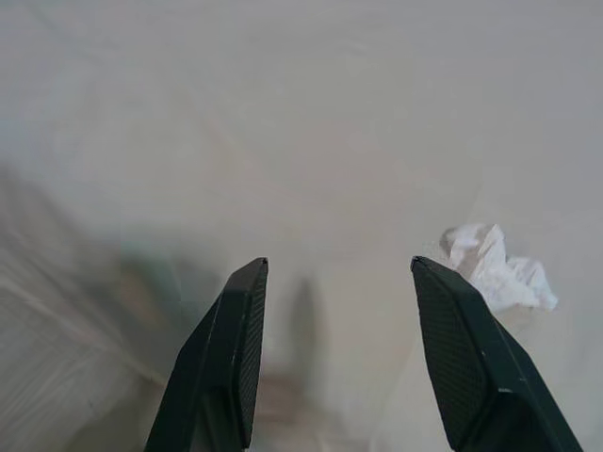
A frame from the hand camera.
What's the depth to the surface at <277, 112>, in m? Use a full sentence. In this image, the depth of the surface at <277, 112> is roughly 0.274m.
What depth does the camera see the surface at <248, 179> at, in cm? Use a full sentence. The range from the camera to the surface at <248, 179> is 23.5cm.
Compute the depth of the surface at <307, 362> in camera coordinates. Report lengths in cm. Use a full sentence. Looking through the camera, the surface at <307, 362> is about 19.8cm away.
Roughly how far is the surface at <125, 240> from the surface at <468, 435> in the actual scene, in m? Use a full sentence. Measured in 3D, the distance from the surface at <125, 240> to the surface at <468, 435> is 0.183m.
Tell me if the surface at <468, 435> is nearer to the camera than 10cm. Yes.
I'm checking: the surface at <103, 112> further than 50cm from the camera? No.
